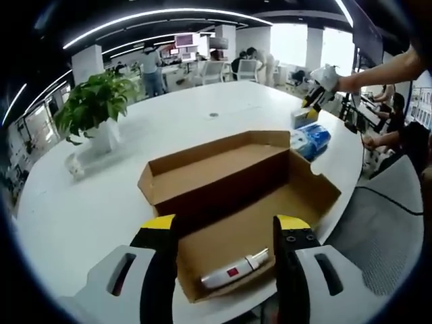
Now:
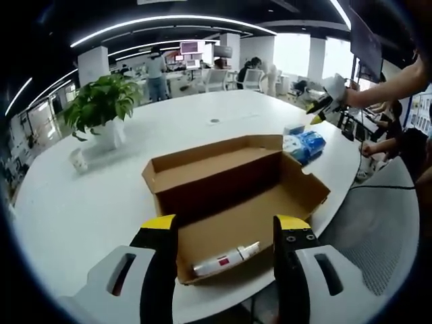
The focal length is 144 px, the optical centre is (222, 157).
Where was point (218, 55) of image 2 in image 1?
[214, 47]
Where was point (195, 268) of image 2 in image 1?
[203, 279]
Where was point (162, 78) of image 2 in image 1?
[157, 73]
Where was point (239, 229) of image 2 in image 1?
[246, 236]
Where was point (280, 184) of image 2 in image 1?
[288, 185]
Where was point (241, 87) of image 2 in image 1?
[236, 77]
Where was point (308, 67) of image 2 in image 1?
[305, 57]
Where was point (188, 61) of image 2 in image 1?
[184, 54]
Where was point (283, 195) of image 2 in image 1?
[293, 197]
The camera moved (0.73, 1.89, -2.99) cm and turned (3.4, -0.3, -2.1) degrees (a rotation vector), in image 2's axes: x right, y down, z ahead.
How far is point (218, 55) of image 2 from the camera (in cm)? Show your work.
Match in image 1: (214, 47)
Lens distortion: too large to triangulate
Depth by eye ≈ 317.8 cm
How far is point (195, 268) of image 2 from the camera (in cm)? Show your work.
Match in image 1: (203, 279)
Lens distortion: too large to triangulate
Depth by eye ≈ 17.4 cm
